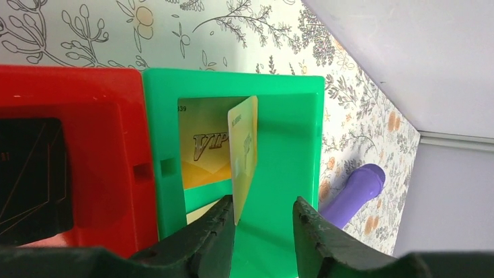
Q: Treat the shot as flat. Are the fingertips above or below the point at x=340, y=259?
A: above
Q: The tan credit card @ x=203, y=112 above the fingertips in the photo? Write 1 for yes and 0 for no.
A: 1
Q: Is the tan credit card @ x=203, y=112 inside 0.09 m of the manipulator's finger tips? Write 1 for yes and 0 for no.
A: 1
